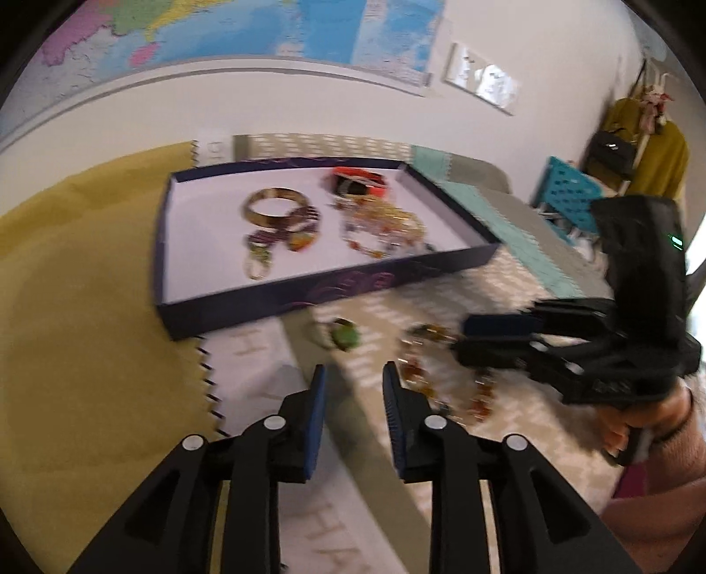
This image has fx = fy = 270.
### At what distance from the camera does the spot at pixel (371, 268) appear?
Approximately 17.2 centimeters.

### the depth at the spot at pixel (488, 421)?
Maybe 14.4 centimeters.

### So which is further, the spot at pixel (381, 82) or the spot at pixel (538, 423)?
The spot at pixel (381, 82), I'd say.

